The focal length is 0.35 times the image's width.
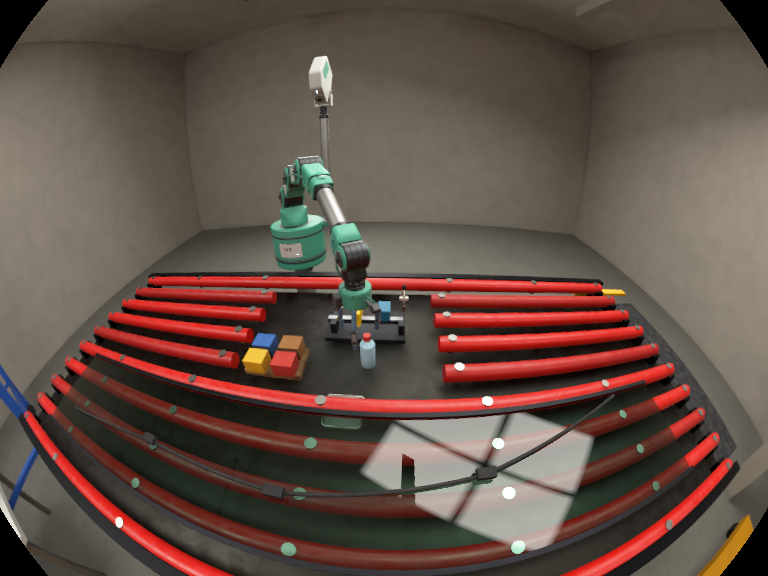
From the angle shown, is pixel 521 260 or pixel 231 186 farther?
pixel 231 186

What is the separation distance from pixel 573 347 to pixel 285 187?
66.06 inches

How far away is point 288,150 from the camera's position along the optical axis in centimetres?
466.8

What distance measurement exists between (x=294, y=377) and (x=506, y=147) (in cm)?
550.0

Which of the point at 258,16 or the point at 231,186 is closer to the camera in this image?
the point at 258,16

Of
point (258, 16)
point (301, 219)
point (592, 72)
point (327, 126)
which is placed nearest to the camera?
point (327, 126)

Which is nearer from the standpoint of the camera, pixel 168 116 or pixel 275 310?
pixel 275 310

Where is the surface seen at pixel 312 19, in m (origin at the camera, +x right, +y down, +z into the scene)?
(-1.395, -5.237, 3.168)

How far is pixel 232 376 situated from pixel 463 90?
551.9cm

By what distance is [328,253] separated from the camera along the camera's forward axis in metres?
4.024

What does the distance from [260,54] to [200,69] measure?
5.271 ft

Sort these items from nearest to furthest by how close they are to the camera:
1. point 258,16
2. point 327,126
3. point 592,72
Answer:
point 327,126 → point 258,16 → point 592,72

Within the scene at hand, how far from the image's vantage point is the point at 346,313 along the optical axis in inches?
51.15

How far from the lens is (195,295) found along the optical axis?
1296 millimetres

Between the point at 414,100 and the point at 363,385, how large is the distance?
5058 mm

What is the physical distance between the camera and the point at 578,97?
3601 mm

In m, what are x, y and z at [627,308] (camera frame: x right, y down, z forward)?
(1.775, 0.149, 1.367)

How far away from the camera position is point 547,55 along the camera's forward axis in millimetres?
3232

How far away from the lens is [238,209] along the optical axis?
5.319 metres

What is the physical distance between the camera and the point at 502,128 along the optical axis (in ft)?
13.969

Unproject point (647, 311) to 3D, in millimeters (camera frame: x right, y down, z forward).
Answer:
(3878, 346, 2545)

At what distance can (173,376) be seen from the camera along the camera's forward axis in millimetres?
767

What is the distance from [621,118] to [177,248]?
9.551 metres
